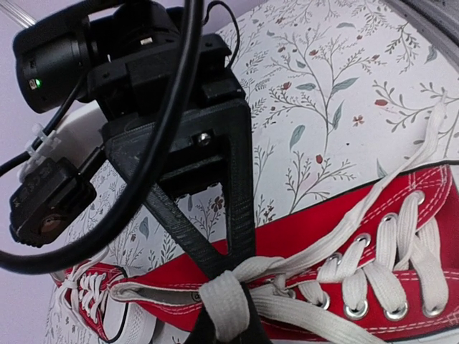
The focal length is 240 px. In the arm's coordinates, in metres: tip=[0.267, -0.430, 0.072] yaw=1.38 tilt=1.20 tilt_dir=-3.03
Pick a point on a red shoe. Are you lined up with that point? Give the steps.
Red shoe: at (120, 322)
Spot straight below the gripper: (228, 292)
Gap right in the picture ~ -0.125 m
Gap up in the picture ~ -0.018 m
Picture right, in the arm's axes = (cos(yaw), sin(yaw)) = (cos(1.38), sin(1.38)) = (0.190, 0.982)
Picture up, in the arm's axes = (-sin(yaw), cos(yaw)) = (-0.982, 0.190)
Move = gap right * picture right + gap up * picture up = -0.125 * (0.190, 0.982) + (-0.018) * (-0.982, 0.190) = (-0.006, -0.126) m
New position = tip + move = (0.267, -0.430) + (-0.006, -0.126) = (0.261, -0.556) m
Distance to move = sqrt((-0.006)**2 + (-0.126)**2) = 0.126 m
Lined up (within 0.02 m)? 0.126 >= 0.02, so no
